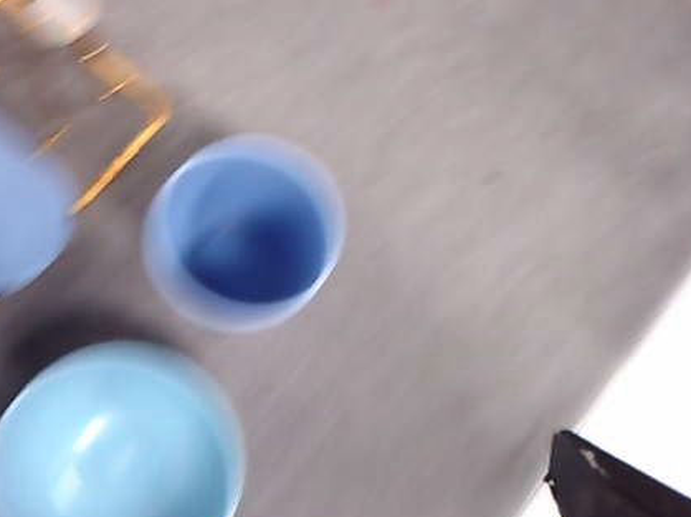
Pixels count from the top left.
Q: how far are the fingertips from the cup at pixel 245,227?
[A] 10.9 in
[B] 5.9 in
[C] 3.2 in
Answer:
A
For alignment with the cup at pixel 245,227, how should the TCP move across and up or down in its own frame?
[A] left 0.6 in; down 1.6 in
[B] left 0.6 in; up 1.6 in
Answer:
A
